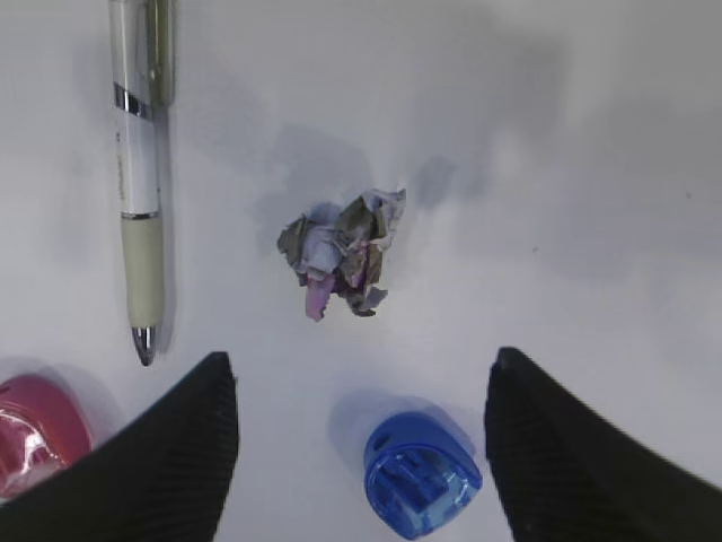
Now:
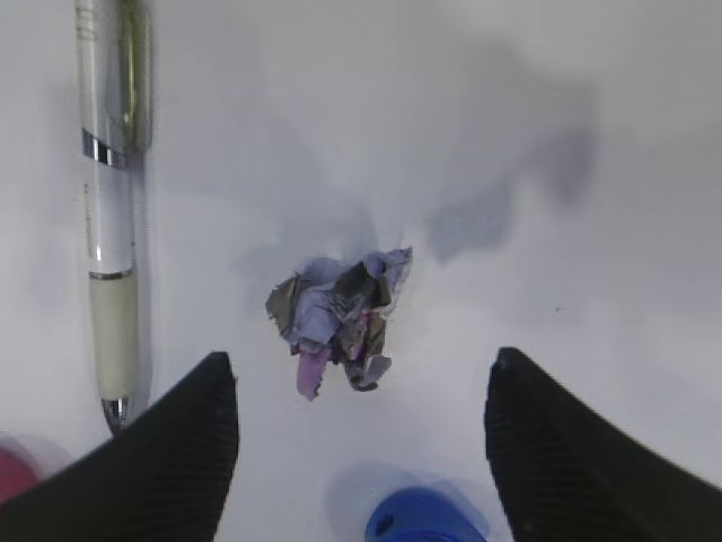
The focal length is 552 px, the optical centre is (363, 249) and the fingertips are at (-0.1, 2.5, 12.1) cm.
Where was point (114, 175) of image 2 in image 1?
[142, 125]
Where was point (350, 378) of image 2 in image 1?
[351, 306]
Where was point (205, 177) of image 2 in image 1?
[222, 129]
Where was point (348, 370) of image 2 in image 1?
[349, 300]
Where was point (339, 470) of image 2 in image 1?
[341, 391]
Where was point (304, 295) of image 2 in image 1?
[310, 233]
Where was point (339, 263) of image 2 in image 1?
[342, 207]
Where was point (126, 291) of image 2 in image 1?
[154, 230]
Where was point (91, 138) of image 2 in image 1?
[123, 91]
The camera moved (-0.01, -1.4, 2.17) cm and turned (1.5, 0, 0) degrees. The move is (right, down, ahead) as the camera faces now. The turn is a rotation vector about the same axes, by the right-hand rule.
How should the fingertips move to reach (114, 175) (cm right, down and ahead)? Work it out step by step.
Match in image 1: (142, 125)
Lens distortion: small
Corrected for the turn = (142, 125) rotated by (-1.5, 0, 0) degrees = (143, 140)
Shift in y = 140 - 175 = -35 px
Pixels from centre = 140 - 249 = -109 px
Depth = (focal length × move down - pixels from centre × move ahead) / shift = (552 × (-1.4) - (-109) × 2.17) / (-35) = (-772.8 - (-236.53)) / (-35) = -536.27 / (-35) = 15.3 cm
Right of the camera = (x - centre x) × depth / focal length = (114 - 363) × 15.3 / 552 = -6.9 cm
Down from the camera = (y - centre y) × depth / focal length = (175 - 249) × 15.3 / 552 = -2.1 cm
Offset = (right, down, depth) - fingertips = (-6.9, -2.1, 15.3) - (-0.1, 2.5, 12.1) = (-6.8, -4.6, 3.2) cm
Between the fingers? no
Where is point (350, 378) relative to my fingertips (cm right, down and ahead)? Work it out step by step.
Match in image 1: (351, 306)
Lens distortion: small
Corrected for the turn = (351, 306) rotated by (-1.5, 0, 0) degrees = (351, 321)
Shift in y = 321 - 378 = -57 px
Pixels from centre = 321 - 249 = 72 px
Depth = (focal length × move down - pixels from centre × move ahead) / shift = (552 × (-1.4) - 72 × 2.17) / (-57) = (-772.8 - 156.24) / (-57) = -929.04 / (-57) = 16.3 cm
Right of the camera = (x - centre x) × depth / focal length = (350 - 363) × 16.3 / 552 = -0.4 cm
Down from the camera = (y - centre y) × depth / focal length = (378 - 249) × 16.3 / 552 = 3.8 cm
Offset = (right, down, depth) - fingertips = (-0.4, 3.8, 16.3) - (-0.1, 2.5, 12.1) = (-0.3, 1.3, 4.2) cm
Between the fingers? no
